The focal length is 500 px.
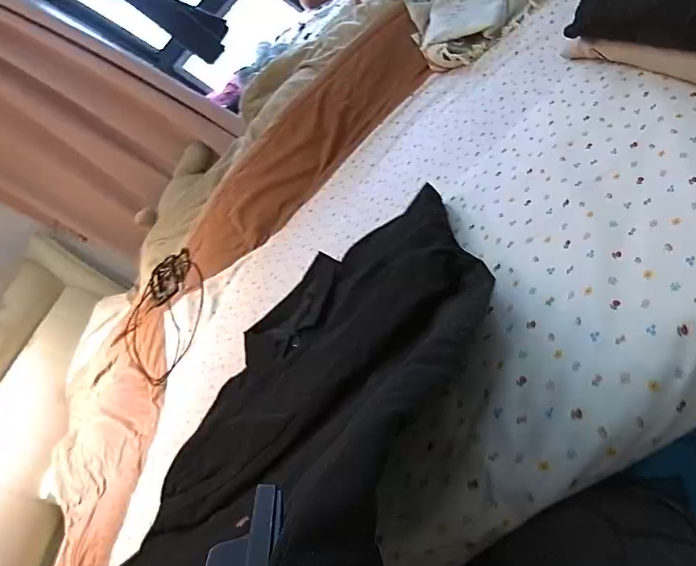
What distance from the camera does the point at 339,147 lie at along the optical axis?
1095mm

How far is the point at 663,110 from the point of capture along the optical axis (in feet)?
1.158

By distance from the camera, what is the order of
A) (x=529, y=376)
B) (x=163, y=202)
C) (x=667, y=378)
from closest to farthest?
1. (x=667, y=378)
2. (x=529, y=376)
3. (x=163, y=202)

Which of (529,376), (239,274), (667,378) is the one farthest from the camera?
(239,274)

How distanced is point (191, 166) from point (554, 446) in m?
1.872

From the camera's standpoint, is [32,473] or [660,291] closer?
[660,291]

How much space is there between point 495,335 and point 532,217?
0.406ft

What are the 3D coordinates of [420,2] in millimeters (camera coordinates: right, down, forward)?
(173, -630, 976)

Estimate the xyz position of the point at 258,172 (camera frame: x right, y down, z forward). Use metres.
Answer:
(-0.206, -0.267, 1.149)

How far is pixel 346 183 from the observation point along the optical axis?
3.123 ft

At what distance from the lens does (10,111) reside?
1.642 m

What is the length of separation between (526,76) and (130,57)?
5.105 ft

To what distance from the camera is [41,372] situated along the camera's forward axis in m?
1.485

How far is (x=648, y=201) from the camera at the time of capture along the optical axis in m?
0.317

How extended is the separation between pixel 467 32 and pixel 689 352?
2.416 ft

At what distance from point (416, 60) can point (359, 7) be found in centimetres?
25.6

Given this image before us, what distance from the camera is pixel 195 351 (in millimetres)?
1066

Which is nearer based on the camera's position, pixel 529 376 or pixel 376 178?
pixel 529 376

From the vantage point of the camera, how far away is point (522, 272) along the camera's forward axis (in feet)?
1.254

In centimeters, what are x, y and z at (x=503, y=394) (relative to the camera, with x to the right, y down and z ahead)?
(10.7, 7.2, 32.0)

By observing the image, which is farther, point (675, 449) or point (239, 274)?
point (239, 274)

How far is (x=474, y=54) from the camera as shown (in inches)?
31.21

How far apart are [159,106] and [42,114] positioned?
0.515 metres
